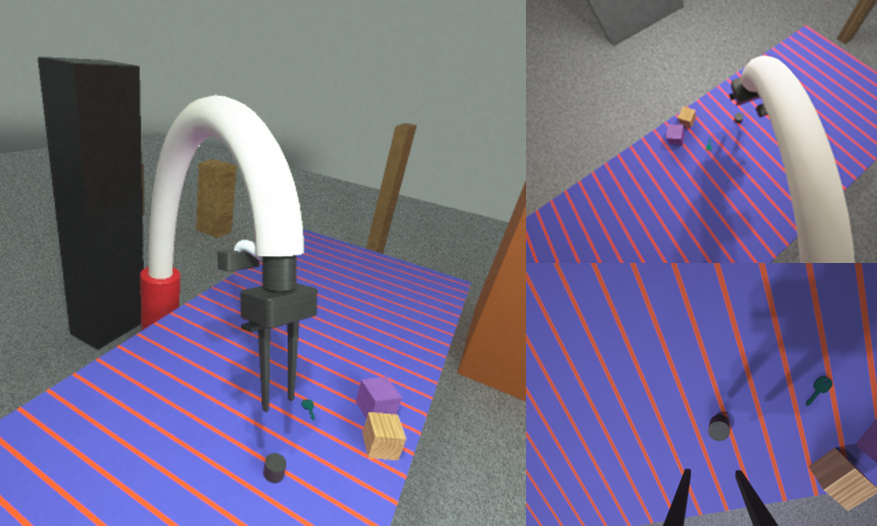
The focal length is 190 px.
What's the depth to the cap at pixel 719,428?
[A] 6cm [B] 25cm [C] 12cm [D] 52cm
[B] 25cm

what depth is pixel 710,268 at
[A] 14cm [B] 22cm
[B] 22cm

Is the block at pixel 842,479 more distant from the camera than 50cm?
[A] No [B] Yes
[A] No

How much more distant than pixel 719,417 is pixel 616,510?
[A] 17cm [B] 8cm
[B] 8cm

